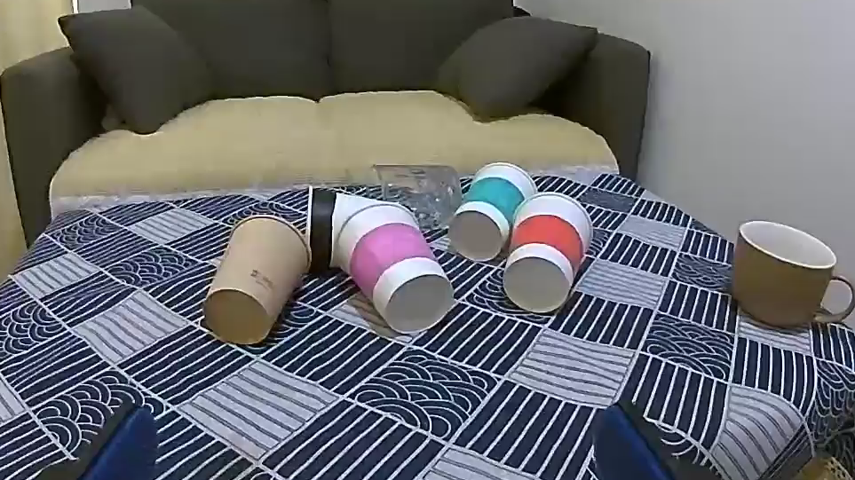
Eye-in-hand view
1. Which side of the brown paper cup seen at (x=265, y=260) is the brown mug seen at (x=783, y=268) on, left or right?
right
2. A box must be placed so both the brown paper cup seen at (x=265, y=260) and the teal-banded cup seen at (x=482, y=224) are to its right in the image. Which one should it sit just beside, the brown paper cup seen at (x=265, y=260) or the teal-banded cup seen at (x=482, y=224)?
the brown paper cup
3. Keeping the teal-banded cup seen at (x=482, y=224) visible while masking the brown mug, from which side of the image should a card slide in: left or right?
right
